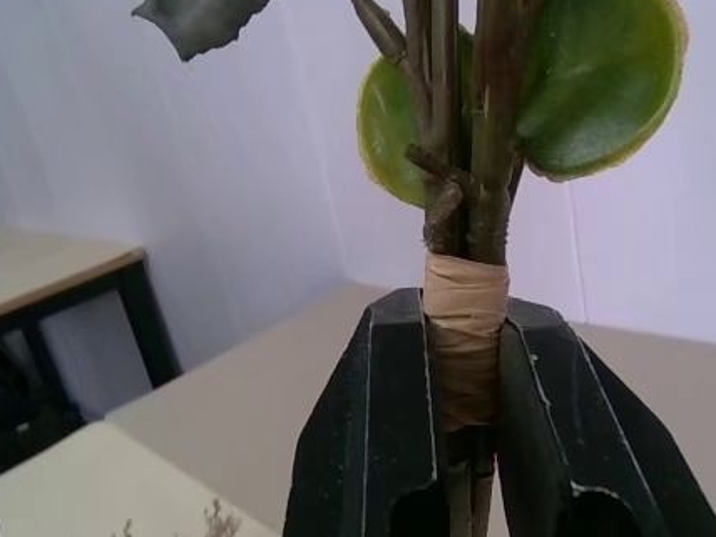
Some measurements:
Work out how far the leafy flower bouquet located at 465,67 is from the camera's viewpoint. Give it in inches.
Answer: 3.4 inches
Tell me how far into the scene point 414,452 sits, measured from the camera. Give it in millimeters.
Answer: 62 millimeters
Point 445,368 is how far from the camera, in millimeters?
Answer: 86 millimeters
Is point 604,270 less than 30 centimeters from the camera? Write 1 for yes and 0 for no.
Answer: 0
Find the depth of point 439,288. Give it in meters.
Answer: 0.086 meters
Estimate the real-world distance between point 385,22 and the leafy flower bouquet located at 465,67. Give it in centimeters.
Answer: 1.7 centimeters
